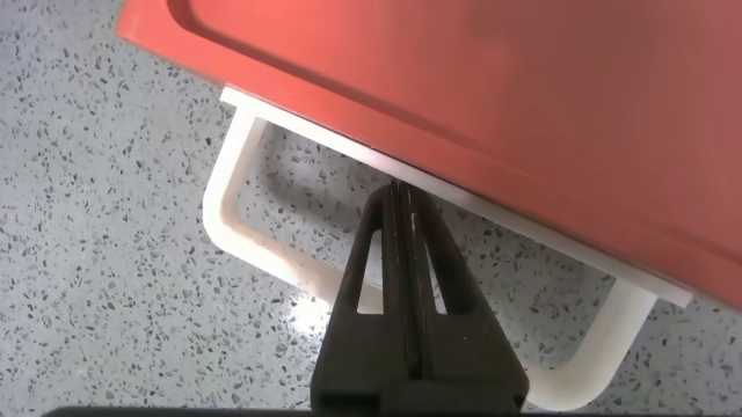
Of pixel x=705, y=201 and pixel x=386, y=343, pixel x=386, y=343 is higher.
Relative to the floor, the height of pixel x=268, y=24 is 7.8 centimetres.
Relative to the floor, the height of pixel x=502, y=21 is 7.7 centimetres.
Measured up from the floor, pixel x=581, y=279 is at 0.0 centimetres.
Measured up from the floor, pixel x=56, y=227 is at 0.0 centimetres.
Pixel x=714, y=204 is 7.8 centimetres above the floor.
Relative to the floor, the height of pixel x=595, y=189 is 7.8 centimetres.
